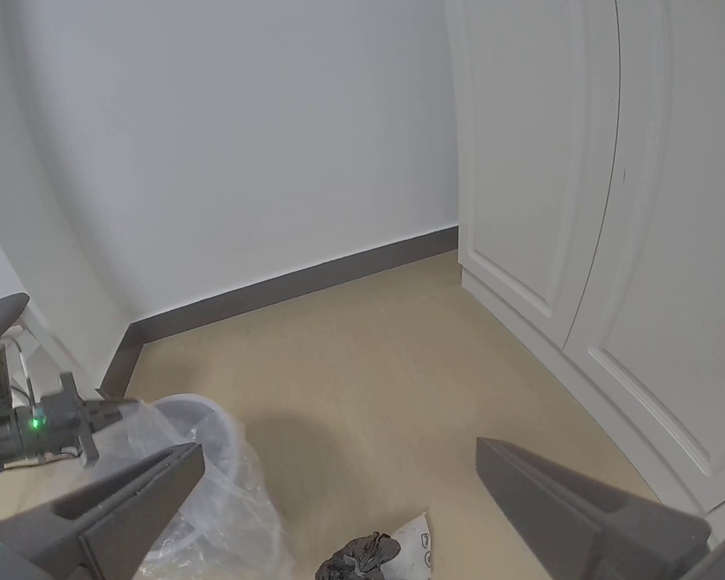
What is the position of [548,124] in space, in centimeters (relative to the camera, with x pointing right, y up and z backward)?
(30.8, 26.9, -40.9)

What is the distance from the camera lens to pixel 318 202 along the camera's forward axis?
838mm

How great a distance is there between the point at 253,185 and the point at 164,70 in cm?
38.3

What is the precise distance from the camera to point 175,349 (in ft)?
2.687

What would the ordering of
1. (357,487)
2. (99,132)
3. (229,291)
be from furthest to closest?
(229,291) → (99,132) → (357,487)

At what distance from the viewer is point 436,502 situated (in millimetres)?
417

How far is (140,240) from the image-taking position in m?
0.706

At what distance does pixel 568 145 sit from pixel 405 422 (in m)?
0.566

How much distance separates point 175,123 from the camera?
0.598 meters

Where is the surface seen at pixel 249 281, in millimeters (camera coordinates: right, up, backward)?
(-355, 28, -889)

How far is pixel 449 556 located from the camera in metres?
0.341

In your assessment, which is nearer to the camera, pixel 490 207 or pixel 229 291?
pixel 490 207

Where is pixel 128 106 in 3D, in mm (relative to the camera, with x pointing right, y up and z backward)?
(-571, 466, -531)

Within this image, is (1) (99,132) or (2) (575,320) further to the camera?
(1) (99,132)

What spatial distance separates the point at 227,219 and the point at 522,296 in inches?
30.60

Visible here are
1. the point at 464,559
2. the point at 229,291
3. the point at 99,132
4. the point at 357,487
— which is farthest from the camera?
the point at 229,291

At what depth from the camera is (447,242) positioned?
1.056 meters

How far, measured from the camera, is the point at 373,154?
81.6 cm

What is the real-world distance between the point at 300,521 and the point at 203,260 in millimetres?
727

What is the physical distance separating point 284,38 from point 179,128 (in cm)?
34.7

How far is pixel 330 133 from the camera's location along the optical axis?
2.452ft

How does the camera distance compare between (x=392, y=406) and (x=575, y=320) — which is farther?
(x=392, y=406)

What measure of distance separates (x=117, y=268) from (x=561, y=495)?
102.9cm
